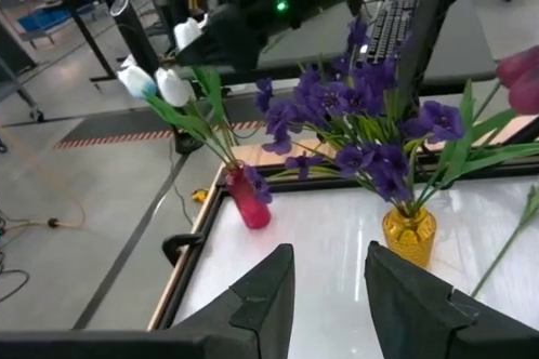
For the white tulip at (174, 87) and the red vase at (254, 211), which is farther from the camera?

red vase

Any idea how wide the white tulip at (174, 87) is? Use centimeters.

3.1

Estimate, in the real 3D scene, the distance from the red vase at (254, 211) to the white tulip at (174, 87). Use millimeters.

275

